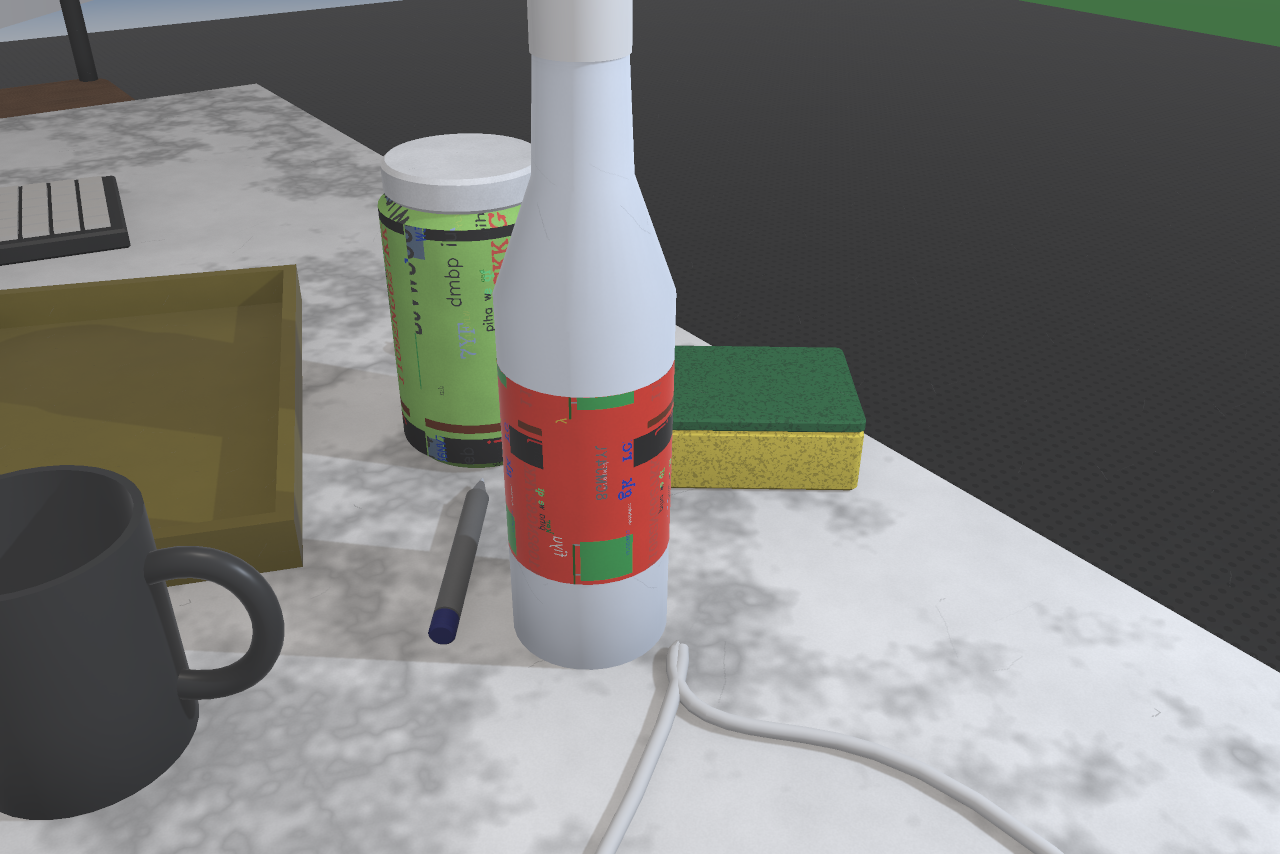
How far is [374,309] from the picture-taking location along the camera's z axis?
66.8 cm

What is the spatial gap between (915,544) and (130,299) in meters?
0.47

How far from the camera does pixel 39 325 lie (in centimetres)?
63.7

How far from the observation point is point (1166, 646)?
0.41m

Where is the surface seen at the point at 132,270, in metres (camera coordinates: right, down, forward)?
(-0.335, -0.103, 0.716)

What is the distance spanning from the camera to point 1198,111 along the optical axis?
3.43 m

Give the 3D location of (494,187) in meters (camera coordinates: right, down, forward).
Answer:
(-0.060, -0.099, 0.447)

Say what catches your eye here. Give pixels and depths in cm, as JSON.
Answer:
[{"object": "mug", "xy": [102, 642], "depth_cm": 32.1}, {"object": "bottle", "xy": [585, 357], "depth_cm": 33.4}]

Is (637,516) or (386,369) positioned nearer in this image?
(637,516)

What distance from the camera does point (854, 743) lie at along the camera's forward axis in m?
0.36

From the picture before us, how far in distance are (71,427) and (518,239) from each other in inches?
12.71

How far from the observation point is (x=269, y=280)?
2.163 feet

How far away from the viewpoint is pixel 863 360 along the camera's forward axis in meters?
1.93

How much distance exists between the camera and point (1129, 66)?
3962 millimetres

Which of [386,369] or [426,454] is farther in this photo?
[386,369]

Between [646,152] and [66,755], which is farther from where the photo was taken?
[646,152]

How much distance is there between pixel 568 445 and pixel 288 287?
1.147ft

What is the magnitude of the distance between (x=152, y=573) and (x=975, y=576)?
0.31 m
